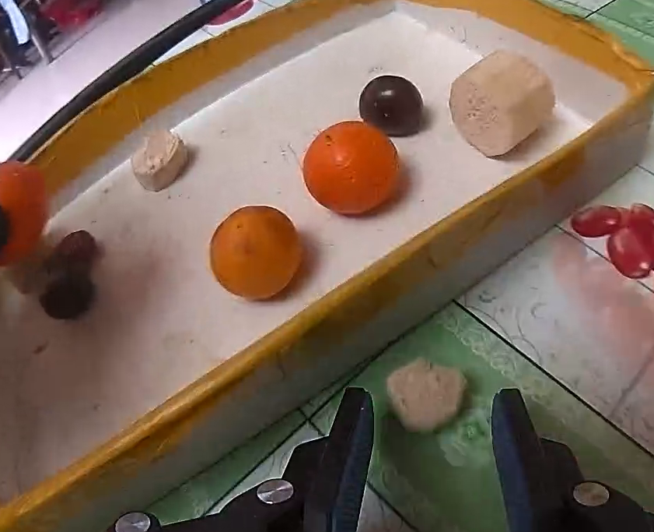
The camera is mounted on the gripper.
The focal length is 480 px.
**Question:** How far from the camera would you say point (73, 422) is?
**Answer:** Point (73, 422) sits 0.165 metres from the camera.

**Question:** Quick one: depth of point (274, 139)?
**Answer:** From the viewpoint of this photo, point (274, 139) is 0.223 metres away.

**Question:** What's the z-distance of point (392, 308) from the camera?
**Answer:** The z-distance from the camera to point (392, 308) is 0.125 metres.

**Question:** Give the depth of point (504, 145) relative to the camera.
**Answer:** Point (504, 145) lies at roughly 0.166 metres from the camera.

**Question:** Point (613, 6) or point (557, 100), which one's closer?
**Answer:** Comparing point (557, 100) with point (613, 6), the nearer to the camera is point (557, 100).

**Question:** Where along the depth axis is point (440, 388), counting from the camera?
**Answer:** Point (440, 388) is at a depth of 0.132 metres.

